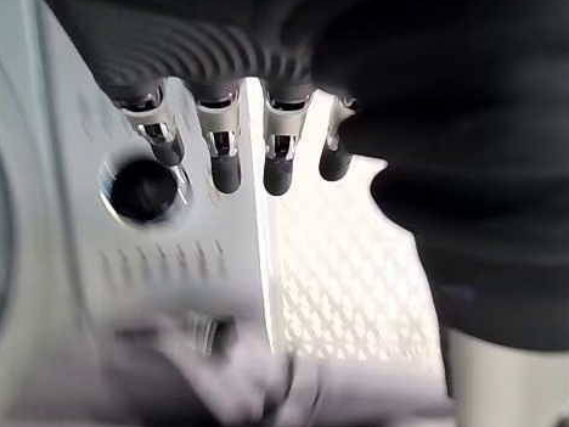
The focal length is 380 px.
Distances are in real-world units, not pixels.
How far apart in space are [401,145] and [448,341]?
4.1cm

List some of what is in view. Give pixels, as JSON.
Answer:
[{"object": "dial", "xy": [142, 189]}]

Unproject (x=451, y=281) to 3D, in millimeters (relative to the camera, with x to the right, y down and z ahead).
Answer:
(29, 12, 67)

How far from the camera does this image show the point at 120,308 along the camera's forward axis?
9.45 inches

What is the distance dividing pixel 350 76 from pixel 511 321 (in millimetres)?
48

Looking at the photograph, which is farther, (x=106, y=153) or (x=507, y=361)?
(x=106, y=153)

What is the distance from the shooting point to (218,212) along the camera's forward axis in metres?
0.24

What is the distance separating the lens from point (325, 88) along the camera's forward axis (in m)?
0.08

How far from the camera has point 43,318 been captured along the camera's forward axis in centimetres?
24.0

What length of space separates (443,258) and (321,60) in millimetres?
40

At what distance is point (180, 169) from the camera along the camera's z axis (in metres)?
0.23

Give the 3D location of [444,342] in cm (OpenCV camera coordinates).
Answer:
(3.2, 2.6, 7.8)

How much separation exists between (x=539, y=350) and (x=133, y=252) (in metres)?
0.22

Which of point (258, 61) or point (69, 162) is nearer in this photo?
point (258, 61)

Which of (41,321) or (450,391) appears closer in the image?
(450,391)

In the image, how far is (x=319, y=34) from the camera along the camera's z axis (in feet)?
0.20

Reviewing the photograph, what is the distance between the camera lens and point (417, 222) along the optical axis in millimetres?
65

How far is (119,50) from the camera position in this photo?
76 millimetres
